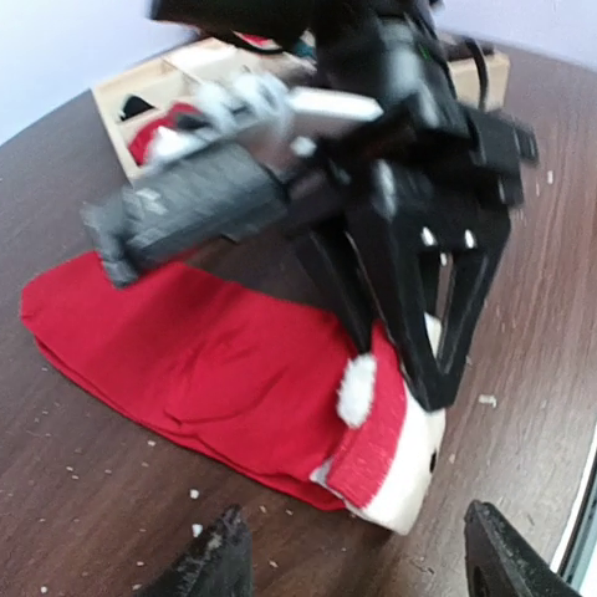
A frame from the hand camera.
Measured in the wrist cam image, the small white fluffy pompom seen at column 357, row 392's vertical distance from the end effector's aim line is 0.1 inches up.
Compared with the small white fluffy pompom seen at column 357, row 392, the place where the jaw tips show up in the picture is lower.
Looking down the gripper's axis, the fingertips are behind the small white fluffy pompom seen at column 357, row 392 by 2.1 inches.
